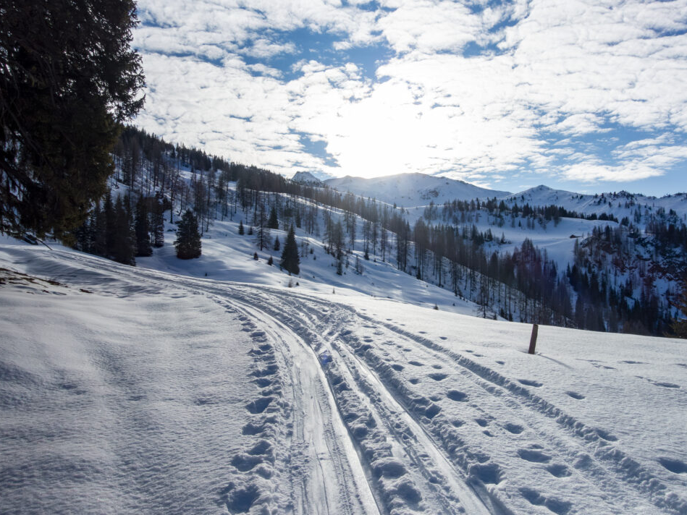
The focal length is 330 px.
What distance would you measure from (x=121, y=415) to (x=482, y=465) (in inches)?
169

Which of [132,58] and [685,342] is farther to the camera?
[132,58]

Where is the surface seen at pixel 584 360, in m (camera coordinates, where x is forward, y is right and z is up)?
(6.62, 4.94, -2.12)

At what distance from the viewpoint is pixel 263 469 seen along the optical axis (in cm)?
348

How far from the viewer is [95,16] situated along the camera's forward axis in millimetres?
9077

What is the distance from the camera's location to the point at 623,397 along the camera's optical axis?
4770 millimetres

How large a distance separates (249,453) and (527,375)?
4.69 m

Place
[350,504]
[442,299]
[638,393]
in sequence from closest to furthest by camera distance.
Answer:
[350,504] < [638,393] < [442,299]

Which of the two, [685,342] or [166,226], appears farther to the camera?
[166,226]

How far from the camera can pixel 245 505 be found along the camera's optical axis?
2.99m

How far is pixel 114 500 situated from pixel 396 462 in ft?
8.54

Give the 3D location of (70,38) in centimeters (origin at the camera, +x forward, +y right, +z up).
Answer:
(860, -670, 539)

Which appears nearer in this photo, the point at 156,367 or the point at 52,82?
the point at 156,367

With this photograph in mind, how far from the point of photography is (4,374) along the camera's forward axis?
15.3 feet

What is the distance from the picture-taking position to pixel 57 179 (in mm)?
9662

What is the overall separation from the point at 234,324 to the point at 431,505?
24.6 feet

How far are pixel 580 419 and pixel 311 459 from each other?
3.46 m

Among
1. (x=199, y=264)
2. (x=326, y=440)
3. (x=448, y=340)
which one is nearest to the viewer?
(x=326, y=440)

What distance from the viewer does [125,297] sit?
43.5 feet

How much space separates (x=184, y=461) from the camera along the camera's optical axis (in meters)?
3.51

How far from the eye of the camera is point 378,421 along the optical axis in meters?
4.52

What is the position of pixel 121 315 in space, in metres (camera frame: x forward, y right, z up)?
(9.11, -5.80, -1.54)

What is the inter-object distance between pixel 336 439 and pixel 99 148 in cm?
1021
